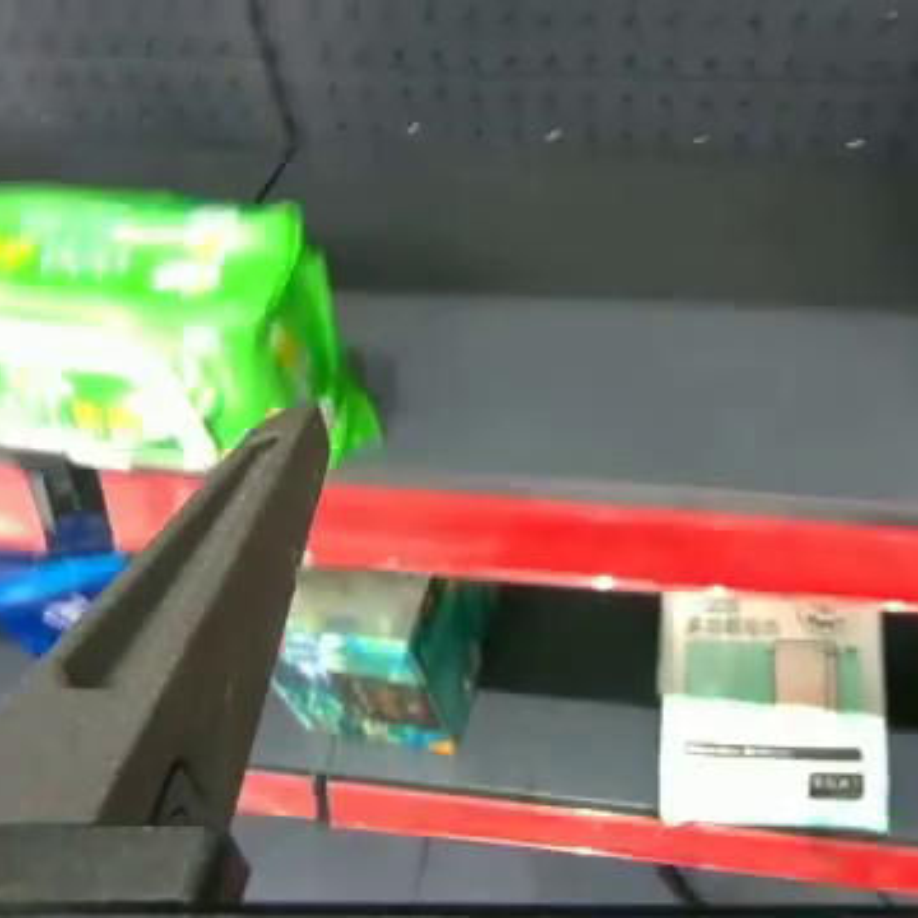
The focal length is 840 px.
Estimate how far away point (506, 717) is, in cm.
71.6
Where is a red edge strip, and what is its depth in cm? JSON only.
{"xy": [865, 865], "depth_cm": 65.5}
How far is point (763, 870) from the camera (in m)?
0.66
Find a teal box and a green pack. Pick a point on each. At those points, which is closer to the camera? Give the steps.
Teal box: pixel (383, 628), depth ≈ 56.1 cm
Green pack: pixel (100, 320), depth ≈ 30.9 cm
Depths: 30.9 < 56.1
Closer: green pack
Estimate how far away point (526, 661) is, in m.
0.75
